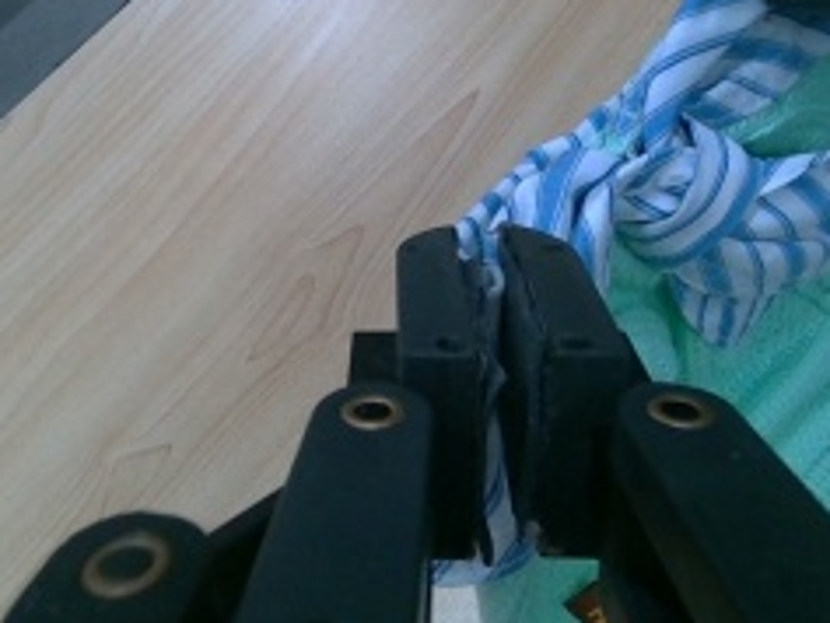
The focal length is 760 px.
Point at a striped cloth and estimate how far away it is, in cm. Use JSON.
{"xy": [740, 222], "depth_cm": 11.5}
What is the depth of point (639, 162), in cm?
10.7
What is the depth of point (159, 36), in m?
0.352
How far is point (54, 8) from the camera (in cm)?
128.0
